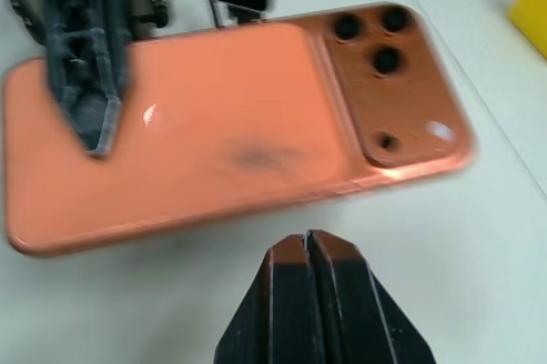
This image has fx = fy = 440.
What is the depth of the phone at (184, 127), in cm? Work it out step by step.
Actual span ≈ 14.4 cm
Endpoints: (3, 165), (441, 74)
Apparent span = √((441 − 3)² + (165 − 74)²) = 447 px
Distance from the camera = focal length × actual span / apparent span = 440 × 14.4 / 447 = 14.2 cm
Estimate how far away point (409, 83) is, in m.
0.149
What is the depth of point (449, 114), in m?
0.147
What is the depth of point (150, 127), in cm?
13.3
